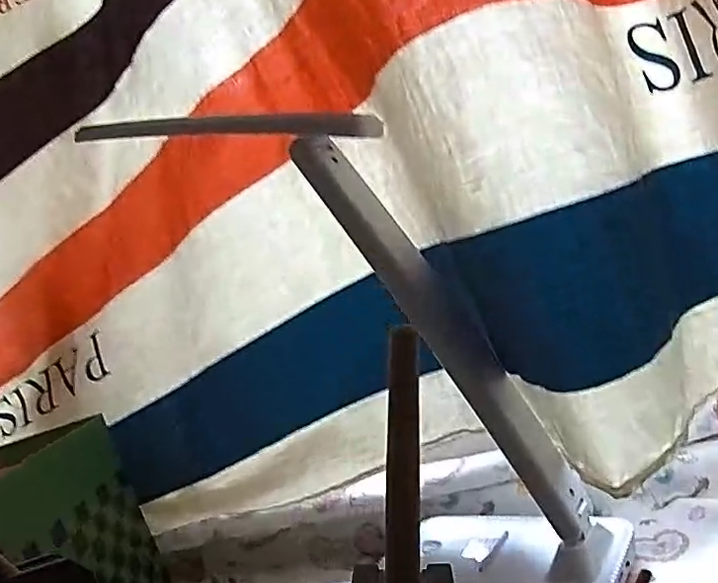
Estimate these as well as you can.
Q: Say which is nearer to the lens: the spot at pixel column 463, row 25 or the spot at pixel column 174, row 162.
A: spot at pixel column 463, row 25
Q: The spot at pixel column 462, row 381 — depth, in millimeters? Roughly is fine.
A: 253
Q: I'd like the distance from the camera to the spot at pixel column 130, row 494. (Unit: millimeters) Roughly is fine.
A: 374
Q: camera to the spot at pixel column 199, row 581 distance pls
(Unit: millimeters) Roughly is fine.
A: 374
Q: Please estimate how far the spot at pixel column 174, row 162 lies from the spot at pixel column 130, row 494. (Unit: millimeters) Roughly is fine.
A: 219
